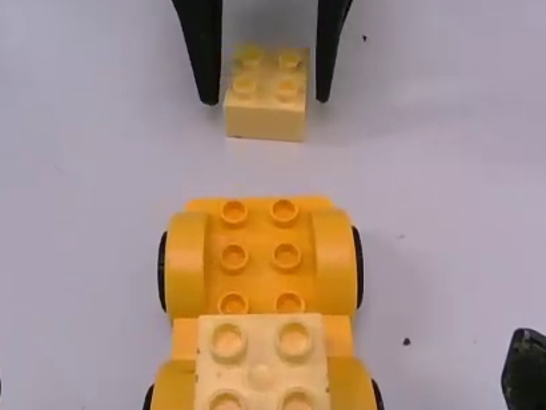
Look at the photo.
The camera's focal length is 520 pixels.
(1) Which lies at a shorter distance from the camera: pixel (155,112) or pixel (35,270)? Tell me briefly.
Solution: The nearer one is pixel (35,270).
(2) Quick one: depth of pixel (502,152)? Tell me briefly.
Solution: Roughly 8 inches from the viewpoint.
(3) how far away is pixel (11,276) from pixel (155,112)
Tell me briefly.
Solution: approx 3 inches
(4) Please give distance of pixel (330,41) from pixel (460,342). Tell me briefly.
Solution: About 4 inches.
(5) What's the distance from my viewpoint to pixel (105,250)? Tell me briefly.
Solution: Somewhere near 7 inches.
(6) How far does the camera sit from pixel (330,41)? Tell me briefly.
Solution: Estimated at 7 inches.
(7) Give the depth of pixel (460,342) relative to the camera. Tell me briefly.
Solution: Pixel (460,342) sits about 7 inches away.
